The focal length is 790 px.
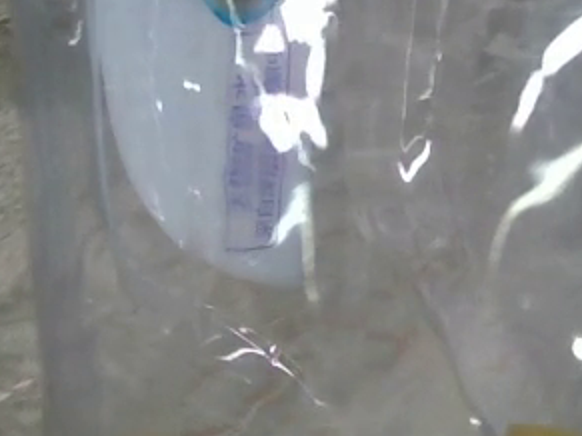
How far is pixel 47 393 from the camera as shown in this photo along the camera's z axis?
222 mm

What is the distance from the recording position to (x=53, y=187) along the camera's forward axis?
250 millimetres

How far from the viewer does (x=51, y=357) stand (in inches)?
9.17

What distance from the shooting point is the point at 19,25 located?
271 millimetres

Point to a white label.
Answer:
(203, 5)

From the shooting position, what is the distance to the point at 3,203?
0.794ft

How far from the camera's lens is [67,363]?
0.23 metres
